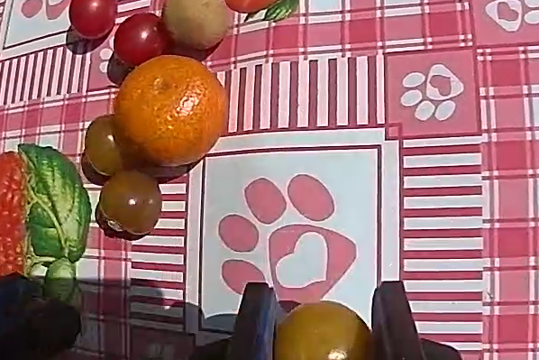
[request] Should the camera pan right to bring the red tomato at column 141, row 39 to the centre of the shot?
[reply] No
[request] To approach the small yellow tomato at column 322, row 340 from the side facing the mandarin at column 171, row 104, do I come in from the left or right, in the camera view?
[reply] Left
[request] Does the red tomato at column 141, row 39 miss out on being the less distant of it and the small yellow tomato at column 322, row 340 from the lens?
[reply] Yes
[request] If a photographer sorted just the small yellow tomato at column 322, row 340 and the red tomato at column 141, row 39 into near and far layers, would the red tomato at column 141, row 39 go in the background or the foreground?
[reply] The background
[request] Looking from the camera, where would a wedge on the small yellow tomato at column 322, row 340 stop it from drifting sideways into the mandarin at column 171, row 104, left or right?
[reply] Left
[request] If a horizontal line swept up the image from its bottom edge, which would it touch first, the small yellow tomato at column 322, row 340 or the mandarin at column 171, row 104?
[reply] The small yellow tomato
